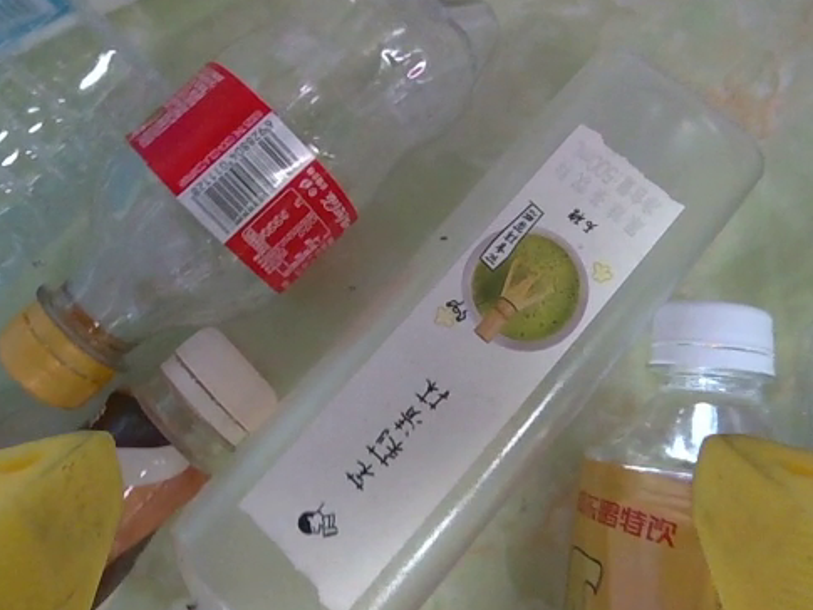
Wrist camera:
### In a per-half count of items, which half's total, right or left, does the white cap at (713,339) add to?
Right

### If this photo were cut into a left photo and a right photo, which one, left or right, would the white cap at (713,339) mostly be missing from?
Left

